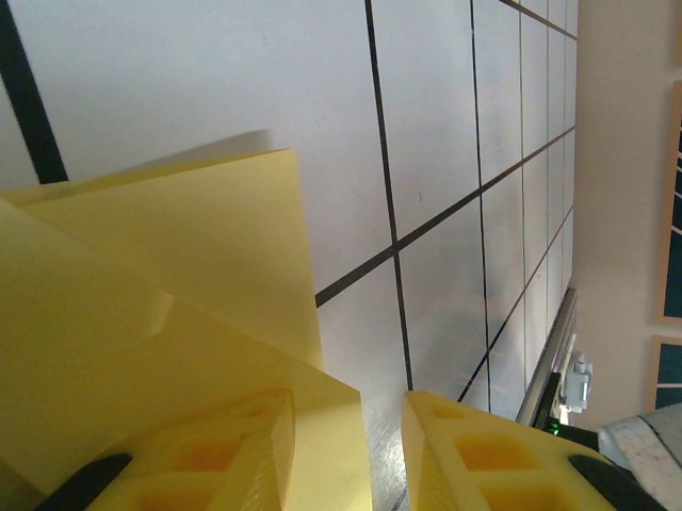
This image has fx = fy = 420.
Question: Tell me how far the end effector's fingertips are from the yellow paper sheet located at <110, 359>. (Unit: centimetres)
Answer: 5.0 cm

